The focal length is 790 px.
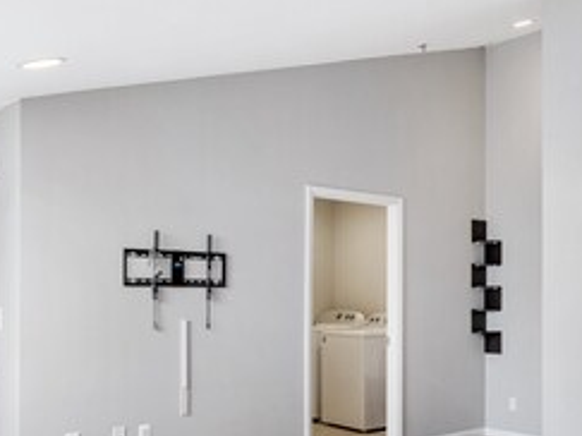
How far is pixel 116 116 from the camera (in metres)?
4.81

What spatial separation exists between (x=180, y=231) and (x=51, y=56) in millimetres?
1423

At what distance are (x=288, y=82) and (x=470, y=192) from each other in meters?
1.85

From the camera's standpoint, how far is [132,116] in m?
4.86

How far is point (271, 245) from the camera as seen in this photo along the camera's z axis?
5277 millimetres

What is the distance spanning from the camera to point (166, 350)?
485 cm

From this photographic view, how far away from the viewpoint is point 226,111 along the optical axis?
17.0 ft

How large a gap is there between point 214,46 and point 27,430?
2192mm

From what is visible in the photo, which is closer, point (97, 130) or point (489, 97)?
point (97, 130)

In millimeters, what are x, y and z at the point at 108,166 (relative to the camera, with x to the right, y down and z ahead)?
(-957, -260, 4767)

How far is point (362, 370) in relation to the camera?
21.9 feet

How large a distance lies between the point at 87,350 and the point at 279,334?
1.20m

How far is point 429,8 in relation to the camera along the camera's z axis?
14.1 ft

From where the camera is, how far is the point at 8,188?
4.71 meters

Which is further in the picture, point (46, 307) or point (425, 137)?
point (425, 137)

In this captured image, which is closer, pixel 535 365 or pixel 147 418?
pixel 147 418

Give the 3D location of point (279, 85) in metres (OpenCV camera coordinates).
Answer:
(-0.04, -0.85, 5.44)

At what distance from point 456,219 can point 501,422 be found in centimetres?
172

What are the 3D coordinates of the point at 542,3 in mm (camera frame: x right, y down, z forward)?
(1417, -1205, 4434)

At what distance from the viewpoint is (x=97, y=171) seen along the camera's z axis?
15.5 ft

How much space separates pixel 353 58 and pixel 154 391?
2502 mm
